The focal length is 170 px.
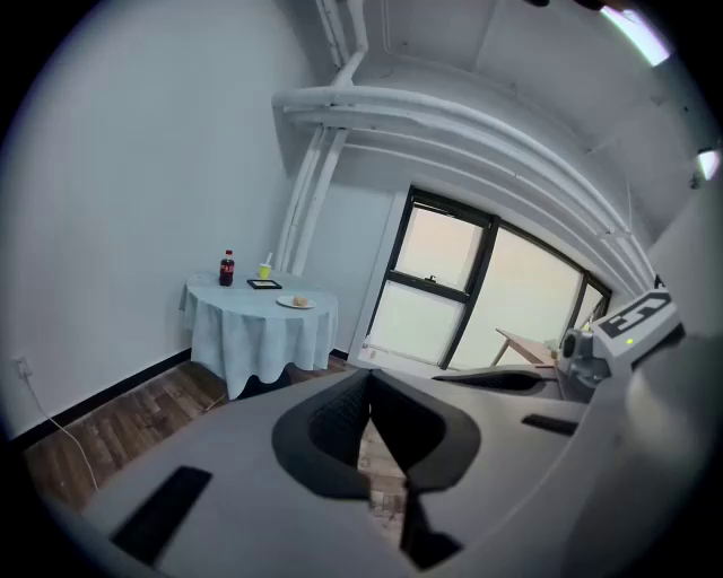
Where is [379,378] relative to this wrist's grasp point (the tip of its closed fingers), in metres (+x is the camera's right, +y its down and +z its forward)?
(0.002, 0.000, -0.015)

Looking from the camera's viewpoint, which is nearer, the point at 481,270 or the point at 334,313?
the point at 334,313

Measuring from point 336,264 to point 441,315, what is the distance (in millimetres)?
1176

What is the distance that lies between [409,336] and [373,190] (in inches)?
57.88

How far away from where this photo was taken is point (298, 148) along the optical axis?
1304 mm

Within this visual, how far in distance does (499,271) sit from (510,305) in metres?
0.40

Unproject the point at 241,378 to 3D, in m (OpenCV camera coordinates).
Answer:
(-0.471, 0.346, 0.537)

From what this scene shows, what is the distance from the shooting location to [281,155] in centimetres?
115.8

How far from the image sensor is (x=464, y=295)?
5.144 ft

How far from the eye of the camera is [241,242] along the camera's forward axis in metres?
1.14

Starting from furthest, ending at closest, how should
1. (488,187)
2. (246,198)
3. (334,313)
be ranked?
1. (488,187)
2. (246,198)
3. (334,313)

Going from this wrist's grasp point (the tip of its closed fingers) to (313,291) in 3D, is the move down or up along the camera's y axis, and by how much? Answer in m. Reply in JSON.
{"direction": "up", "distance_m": 0.043}

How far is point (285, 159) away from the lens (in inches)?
48.22

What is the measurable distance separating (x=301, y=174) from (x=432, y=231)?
129.7 cm

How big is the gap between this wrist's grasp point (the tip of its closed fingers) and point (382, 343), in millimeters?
1793

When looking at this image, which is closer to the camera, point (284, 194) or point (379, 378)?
point (379, 378)

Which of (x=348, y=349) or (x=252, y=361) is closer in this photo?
(x=252, y=361)

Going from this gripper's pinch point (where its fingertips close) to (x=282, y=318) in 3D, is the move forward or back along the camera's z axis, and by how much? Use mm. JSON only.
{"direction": "forward", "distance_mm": 467}

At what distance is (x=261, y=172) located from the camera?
3.452ft

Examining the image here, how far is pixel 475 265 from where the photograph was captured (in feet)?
5.09

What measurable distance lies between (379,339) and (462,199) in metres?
1.65

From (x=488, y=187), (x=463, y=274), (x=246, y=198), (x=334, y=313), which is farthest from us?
(x=463, y=274)

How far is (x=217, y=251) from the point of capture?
0.95 m

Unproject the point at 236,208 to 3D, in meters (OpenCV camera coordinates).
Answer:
(-0.895, -0.583, 0.984)

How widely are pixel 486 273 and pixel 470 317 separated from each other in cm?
48.4

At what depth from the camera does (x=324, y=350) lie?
2.646 feet

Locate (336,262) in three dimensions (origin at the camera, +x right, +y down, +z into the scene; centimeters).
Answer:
(-22.6, -23.5, 143.0)
